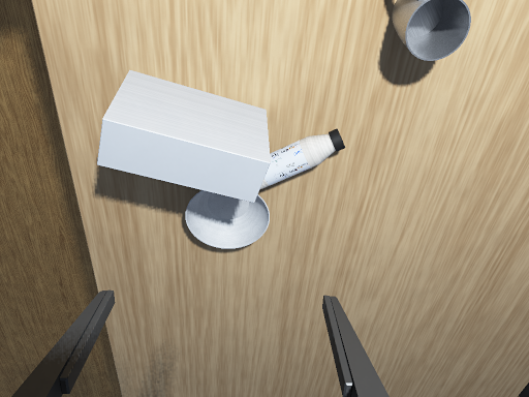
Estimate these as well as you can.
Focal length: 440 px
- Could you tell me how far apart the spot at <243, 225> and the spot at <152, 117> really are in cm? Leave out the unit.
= 27.9
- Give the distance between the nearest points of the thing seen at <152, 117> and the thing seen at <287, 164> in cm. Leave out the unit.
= 1.5
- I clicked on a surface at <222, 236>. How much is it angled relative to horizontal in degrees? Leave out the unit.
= 51
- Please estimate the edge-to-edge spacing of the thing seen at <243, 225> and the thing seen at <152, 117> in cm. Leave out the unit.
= 4.8
